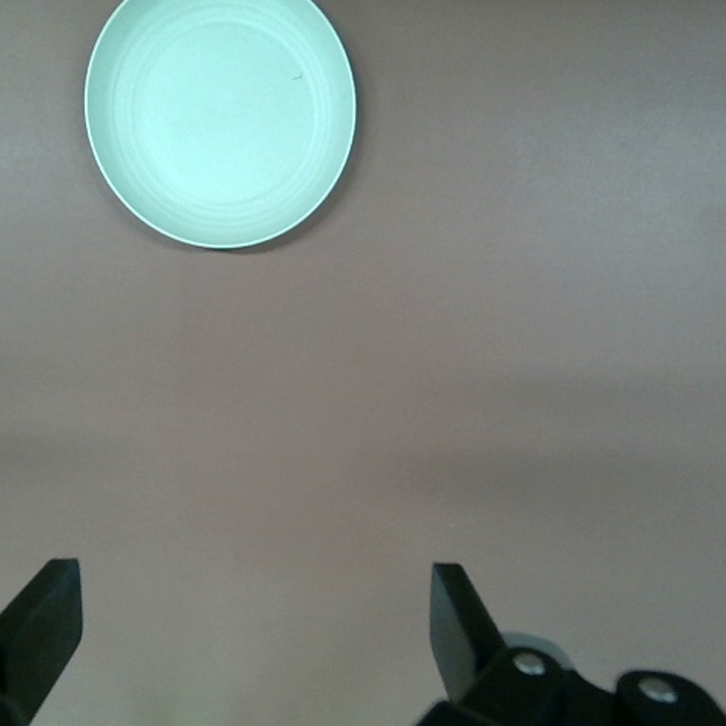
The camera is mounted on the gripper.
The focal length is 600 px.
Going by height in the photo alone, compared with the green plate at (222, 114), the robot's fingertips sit lower.
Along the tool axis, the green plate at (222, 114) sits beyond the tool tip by 38.2 centimetres.
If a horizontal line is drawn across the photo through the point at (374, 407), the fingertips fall below it.
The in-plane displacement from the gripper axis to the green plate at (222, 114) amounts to 5.4 centimetres to the left and 23.0 centimetres up.
